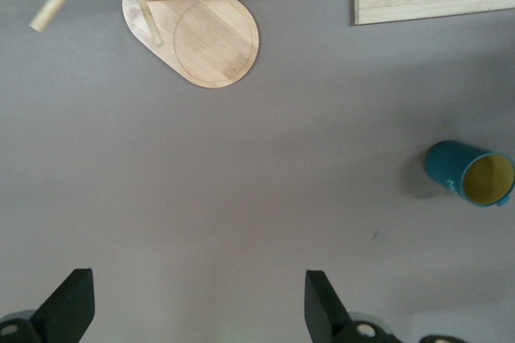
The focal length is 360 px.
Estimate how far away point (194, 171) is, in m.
0.60
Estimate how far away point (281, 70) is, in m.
0.56
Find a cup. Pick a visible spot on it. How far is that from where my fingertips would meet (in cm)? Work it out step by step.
Where the fingertips would meet: pixel (199, 290), depth: about 16.4 cm
Cup: pixel (462, 176), depth: about 51.0 cm
Forward = object depth - fingertip depth = 51.0 - 16.4 = 34.6 cm
Right of the fingertips: about 35.6 cm
Down from the fingertips: about -3.1 cm
Distance = sqrt(forward^2 + right^2 + down^2) = sqrt(34.6^2 + 35.6^2 + (-3.1)^2) = 49.7 cm
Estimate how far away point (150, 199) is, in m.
0.61
